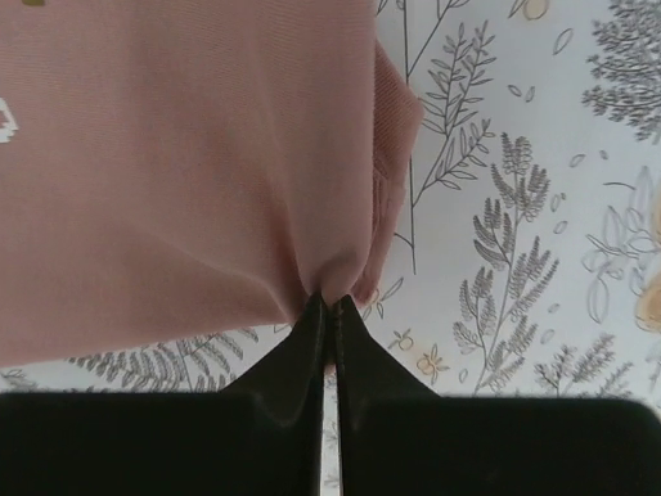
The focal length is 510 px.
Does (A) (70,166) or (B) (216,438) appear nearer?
(B) (216,438)

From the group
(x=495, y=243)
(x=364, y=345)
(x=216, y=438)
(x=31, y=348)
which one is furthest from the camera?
(x=495, y=243)

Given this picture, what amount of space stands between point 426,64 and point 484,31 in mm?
20

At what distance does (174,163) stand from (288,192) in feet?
0.110

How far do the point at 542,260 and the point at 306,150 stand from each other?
10.3cm

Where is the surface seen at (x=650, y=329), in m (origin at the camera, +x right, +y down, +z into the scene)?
(0.131, 0.033, 0.204)

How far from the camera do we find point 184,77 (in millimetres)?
133

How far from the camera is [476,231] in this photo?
17.8 centimetres

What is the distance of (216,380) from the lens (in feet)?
0.640

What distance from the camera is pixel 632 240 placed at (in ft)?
0.607

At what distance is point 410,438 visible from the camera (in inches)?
1.26

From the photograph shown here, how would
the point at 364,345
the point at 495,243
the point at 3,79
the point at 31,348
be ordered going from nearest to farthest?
the point at 364,345 → the point at 3,79 → the point at 31,348 → the point at 495,243

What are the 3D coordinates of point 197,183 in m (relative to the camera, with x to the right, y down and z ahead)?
(-0.038, -0.018, 0.143)

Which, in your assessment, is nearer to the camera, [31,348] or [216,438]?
[216,438]

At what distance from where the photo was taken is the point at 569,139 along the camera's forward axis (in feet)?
0.545

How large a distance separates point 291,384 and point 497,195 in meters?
0.117

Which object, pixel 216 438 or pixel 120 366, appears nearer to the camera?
pixel 216 438

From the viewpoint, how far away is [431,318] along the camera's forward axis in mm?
191

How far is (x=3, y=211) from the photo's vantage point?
0.138 metres

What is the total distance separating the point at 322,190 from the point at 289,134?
0.017 meters

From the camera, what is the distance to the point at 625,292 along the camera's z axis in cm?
19.5

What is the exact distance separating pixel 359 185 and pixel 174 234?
2.22 inches

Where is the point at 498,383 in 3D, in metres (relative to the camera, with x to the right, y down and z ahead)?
(0.069, 0.056, 0.209)
